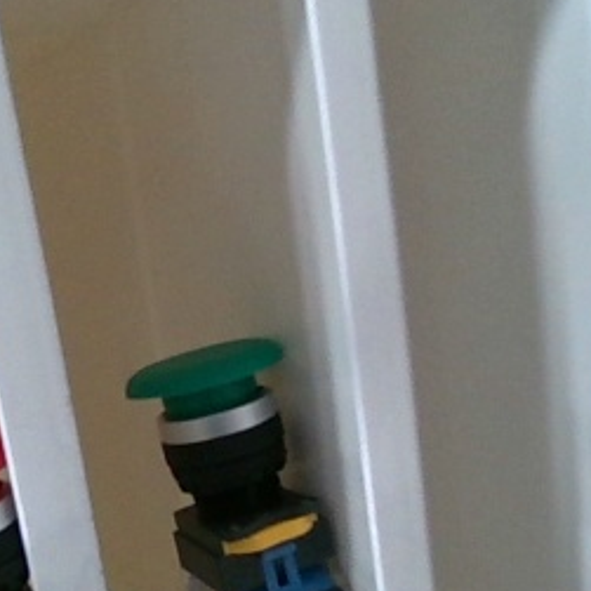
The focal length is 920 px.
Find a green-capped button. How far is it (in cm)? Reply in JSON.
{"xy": [210, 380], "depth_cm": 20.6}
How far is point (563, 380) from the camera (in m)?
0.23
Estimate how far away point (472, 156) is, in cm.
24.1
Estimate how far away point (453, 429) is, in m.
0.27
